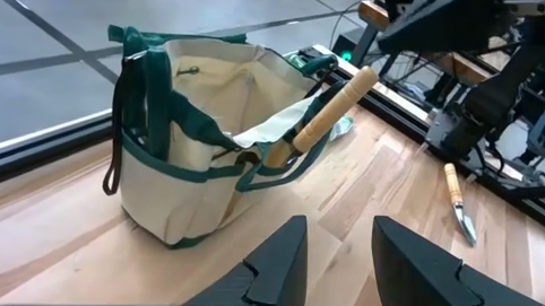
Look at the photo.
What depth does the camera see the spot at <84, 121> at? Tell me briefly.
Estimated at 42.3 cm.

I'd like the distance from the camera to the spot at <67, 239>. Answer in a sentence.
That's 32.5 cm.

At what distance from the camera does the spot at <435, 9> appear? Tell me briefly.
27.0 cm.

